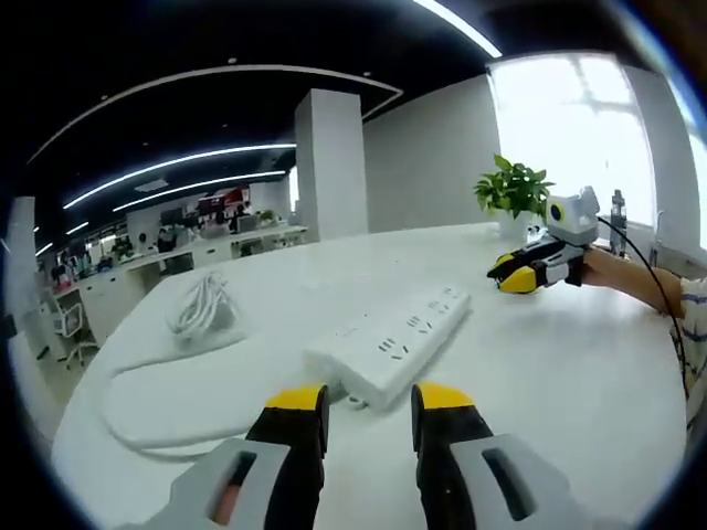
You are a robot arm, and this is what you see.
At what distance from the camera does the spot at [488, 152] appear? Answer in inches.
approx. 77.3 inches
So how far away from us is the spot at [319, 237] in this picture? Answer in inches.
approx. 110.1 inches
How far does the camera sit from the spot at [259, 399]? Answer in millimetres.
approx. 166 millimetres
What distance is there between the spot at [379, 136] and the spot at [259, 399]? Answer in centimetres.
approx. 388.7 centimetres
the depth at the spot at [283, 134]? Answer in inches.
approx. 147.7 inches
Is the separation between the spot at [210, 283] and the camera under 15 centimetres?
no
